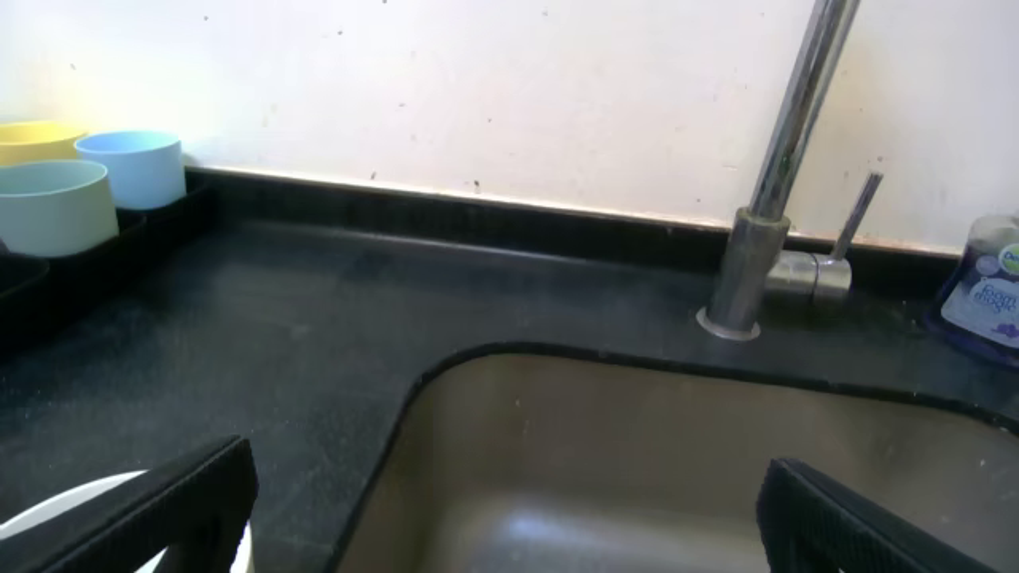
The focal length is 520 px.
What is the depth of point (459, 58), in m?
0.43
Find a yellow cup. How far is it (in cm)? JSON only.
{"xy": [34, 140], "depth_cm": 45.5}
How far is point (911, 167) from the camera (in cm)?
43.3
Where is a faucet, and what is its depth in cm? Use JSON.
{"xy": [761, 268], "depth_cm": 37.0}
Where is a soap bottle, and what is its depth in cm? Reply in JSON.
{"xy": [975, 311], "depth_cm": 39.9}
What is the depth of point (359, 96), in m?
0.45
